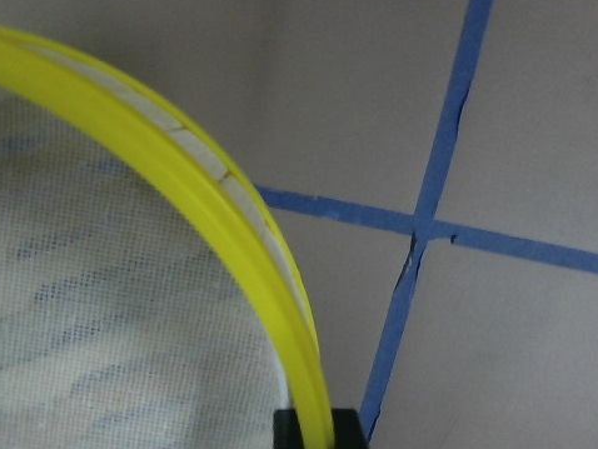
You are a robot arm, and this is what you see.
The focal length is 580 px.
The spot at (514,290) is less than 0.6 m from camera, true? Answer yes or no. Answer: Yes.
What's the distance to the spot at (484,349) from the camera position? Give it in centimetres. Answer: Approximately 29.1 cm.
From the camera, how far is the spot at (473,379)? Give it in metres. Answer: Approximately 0.296 m.
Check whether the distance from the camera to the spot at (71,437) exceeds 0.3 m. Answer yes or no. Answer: No.
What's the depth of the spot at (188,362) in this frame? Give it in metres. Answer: Approximately 0.174 m.
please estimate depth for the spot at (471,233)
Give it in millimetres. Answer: Approximately 274 mm.
